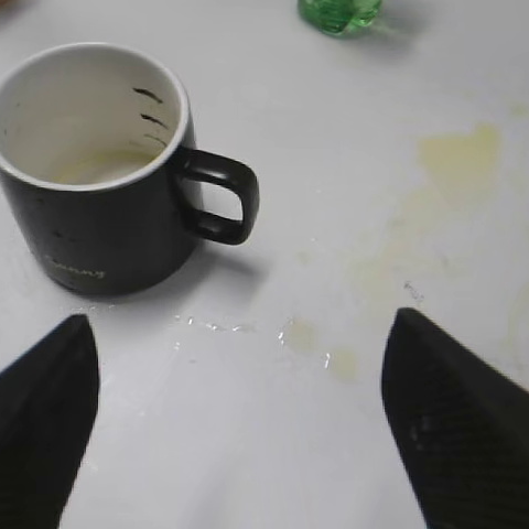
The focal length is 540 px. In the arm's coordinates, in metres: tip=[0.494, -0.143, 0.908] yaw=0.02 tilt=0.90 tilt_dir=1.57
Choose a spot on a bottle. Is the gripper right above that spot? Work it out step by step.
Bottle: pixel (334, 17)
Spot straight below the gripper: (234, 440)
Error right in the picture ≈ 0.069 m
Error up in the picture ≈ 0.268 m
Picture right, in the arm's axes = (cos(yaw), sin(yaw)) = (cos(0.02), sin(0.02)) = (1.000, 0.020)
Picture up, in the arm's axes = (-sin(yaw), cos(yaw)) = (-0.020, 1.000)
Move = error right × picture right + error up × picture up = 0.069 × (1.000, 0.020) + 0.268 × (-0.020, 1.000) = (0.064, 0.269) m
Goal = tip + move = (0.494, -0.143) + (0.064, 0.269) = (0.558, 0.126) m
Distance to move = √(0.064² + 0.269²) = 0.277 m
Lined up (within 0.02 m)? 0.277 ≥ 0.02, so no
